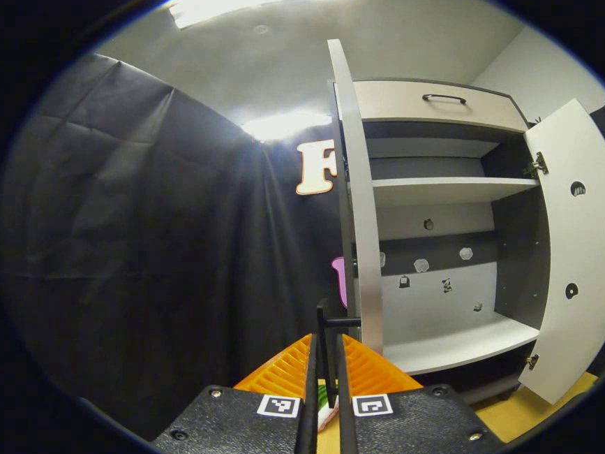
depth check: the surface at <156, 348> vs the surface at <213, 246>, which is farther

surface at <213, 246>

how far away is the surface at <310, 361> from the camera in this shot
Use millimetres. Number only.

94

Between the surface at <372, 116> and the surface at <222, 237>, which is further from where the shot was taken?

surface at <222, 237>

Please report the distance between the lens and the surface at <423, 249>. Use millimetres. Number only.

508

